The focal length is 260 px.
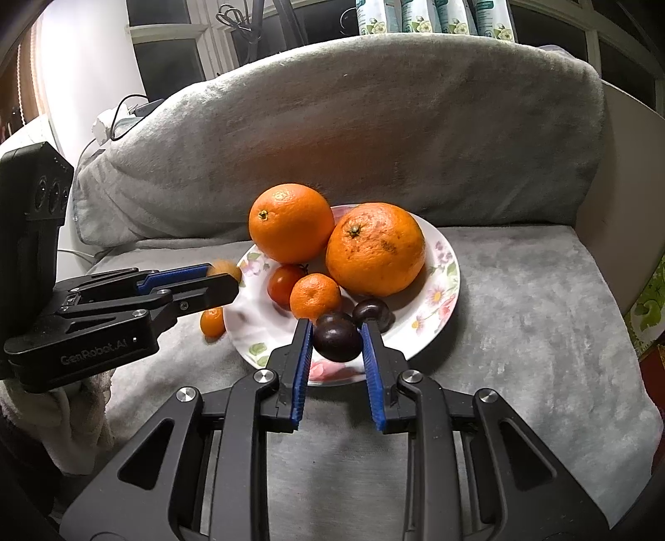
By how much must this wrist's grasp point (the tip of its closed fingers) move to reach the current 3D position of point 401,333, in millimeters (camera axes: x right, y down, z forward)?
(41, 7, 22)

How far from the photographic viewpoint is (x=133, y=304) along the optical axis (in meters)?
0.09

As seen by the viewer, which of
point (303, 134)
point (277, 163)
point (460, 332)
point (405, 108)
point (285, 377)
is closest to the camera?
point (285, 377)

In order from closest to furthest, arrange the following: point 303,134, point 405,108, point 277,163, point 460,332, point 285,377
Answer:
point 285,377
point 460,332
point 405,108
point 303,134
point 277,163

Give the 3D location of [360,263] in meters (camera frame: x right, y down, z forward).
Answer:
(0.017, 0.000, 0.161)

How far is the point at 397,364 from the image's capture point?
8.9 centimetres

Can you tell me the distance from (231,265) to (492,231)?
0.24m

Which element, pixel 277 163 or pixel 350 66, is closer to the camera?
pixel 350 66

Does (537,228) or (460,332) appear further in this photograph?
(537,228)

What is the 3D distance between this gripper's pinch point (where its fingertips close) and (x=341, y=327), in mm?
17

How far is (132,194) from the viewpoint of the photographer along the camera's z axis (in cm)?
27.7

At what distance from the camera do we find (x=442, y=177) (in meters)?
0.21

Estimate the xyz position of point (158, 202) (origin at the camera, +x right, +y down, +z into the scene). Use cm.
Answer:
(-23.4, -8.1, 27.7)

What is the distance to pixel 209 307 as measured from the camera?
13.0 centimetres

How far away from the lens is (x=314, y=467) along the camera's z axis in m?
0.11

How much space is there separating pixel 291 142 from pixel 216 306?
15.6cm

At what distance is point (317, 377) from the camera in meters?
0.13

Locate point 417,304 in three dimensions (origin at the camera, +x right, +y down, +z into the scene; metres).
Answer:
(0.056, 0.029, 0.167)

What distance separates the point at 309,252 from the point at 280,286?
1.37 inches

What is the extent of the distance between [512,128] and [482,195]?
75 mm

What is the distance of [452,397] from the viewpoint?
0.07 metres

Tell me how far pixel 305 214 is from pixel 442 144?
135mm

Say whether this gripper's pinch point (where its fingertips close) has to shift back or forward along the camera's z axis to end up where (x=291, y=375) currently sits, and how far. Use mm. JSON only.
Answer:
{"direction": "back", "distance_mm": 50}

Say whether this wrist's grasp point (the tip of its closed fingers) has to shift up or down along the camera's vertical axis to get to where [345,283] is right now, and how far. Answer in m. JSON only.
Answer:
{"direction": "up", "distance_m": 0.023}

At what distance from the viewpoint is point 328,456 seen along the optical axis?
11.5 cm

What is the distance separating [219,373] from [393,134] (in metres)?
0.24
